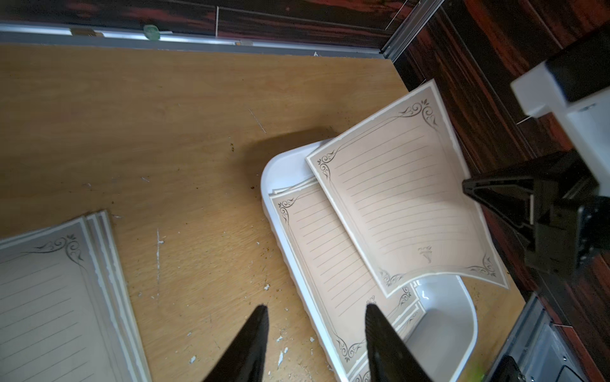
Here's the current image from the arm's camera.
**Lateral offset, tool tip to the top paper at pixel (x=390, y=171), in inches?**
right 3.8 inches

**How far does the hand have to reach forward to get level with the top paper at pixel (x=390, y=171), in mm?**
about 183 millimeters

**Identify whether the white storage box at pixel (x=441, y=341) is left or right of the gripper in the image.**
right

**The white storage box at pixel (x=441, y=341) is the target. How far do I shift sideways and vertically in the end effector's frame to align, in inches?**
right 7.8 inches / down 9.7 inches

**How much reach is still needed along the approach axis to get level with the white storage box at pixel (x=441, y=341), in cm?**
about 13.2 centimeters

